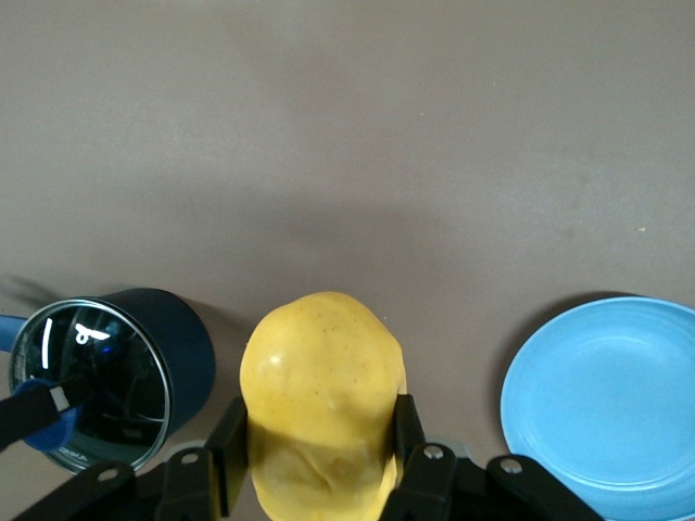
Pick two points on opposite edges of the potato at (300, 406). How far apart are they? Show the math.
Real size ≈ 4.8 cm
Edges: (247, 406), (393, 406)
Apparent size = 393 - 247 = 146 px
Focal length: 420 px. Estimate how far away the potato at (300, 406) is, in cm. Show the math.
Distance from the camera = focal length × real size / apparent size = 420 × 4.8 / 146 = 13.8 cm
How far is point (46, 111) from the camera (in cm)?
45.6
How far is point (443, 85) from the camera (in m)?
0.37
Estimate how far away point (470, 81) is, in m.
0.36
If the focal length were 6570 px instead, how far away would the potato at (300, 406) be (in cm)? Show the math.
Distance from the camera = focal length × real size / apparent size = 6570 × 4.8 / 146 = 216.0 cm
